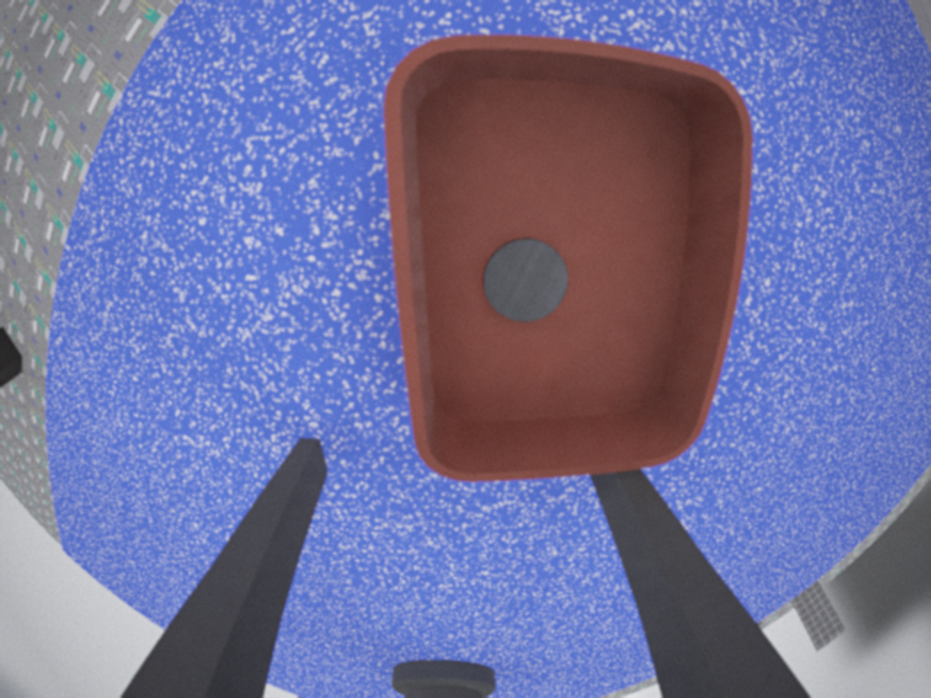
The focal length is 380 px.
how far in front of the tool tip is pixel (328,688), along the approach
~1.1 cm

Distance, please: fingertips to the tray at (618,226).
~9.1 cm

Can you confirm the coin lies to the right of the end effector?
yes

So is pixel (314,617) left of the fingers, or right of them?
left

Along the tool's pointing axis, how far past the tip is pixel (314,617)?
~0.8 cm

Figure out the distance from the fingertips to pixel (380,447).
~2.9 cm

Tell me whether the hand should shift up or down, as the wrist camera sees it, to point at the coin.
up

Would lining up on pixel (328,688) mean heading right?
no

